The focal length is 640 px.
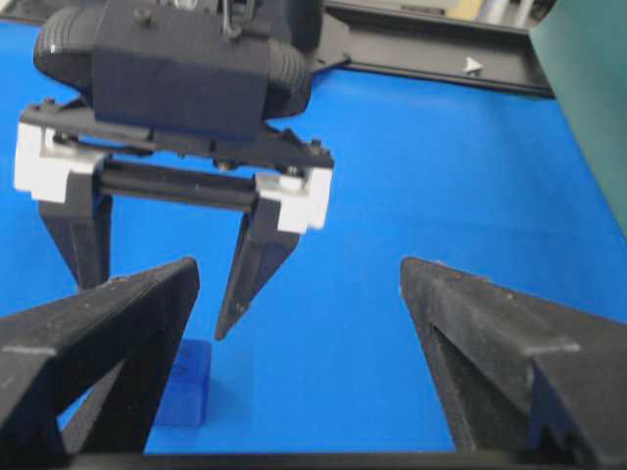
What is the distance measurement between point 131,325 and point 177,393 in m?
0.286

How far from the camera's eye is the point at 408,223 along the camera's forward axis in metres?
0.576

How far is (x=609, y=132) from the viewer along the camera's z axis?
2.138 ft

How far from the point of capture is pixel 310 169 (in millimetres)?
272

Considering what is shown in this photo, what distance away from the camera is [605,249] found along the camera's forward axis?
0.599 m

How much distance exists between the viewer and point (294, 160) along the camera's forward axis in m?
0.267

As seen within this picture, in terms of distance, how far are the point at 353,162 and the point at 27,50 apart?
358mm

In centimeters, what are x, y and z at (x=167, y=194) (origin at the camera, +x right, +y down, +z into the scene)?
(-6.0, -2.1, 27.0)

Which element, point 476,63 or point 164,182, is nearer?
point 164,182

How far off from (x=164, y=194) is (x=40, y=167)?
0.049 metres

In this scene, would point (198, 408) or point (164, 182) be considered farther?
point (198, 408)

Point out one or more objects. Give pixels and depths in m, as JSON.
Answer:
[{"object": "block", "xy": [187, 387], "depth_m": 0.390}, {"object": "black rail", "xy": [431, 50], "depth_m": 0.796}, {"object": "green backdrop", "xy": [588, 109], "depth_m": 0.696}]

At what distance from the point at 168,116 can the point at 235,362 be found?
0.254 meters

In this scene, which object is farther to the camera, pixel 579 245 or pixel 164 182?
pixel 579 245

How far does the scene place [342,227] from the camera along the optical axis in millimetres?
558

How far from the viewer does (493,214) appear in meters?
0.606

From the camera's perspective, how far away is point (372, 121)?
679 mm

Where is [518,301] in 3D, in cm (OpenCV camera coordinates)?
(3.8, 1.1, 11.7)
